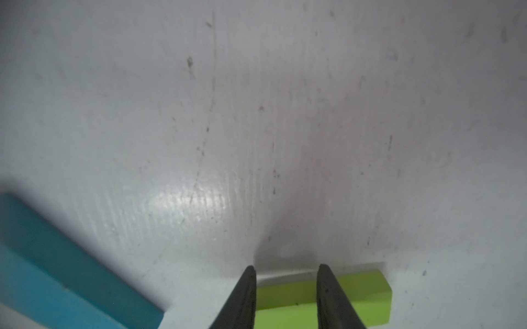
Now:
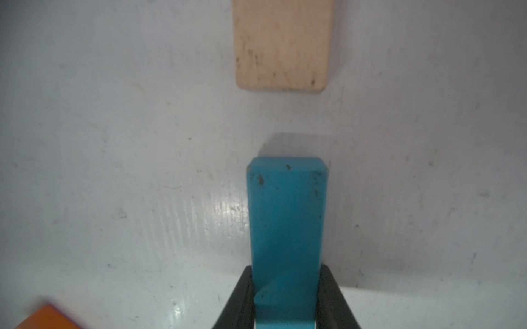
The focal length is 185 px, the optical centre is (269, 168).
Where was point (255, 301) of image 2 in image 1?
moved
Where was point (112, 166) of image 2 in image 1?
out of view
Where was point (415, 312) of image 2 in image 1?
[335, 213]
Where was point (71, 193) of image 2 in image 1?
out of view
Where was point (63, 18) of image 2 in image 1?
out of view
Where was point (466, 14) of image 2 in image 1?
out of view
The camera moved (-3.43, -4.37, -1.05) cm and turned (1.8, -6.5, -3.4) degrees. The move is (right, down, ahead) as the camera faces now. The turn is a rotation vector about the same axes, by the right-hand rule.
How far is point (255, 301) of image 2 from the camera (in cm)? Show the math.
Match in image 1: it moved, so can't triangulate
Estimated depth ≈ 7.8 cm
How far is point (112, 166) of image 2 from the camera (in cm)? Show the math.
Match in image 1: out of view, so can't triangulate
Estimated depth ≈ 8.3 cm
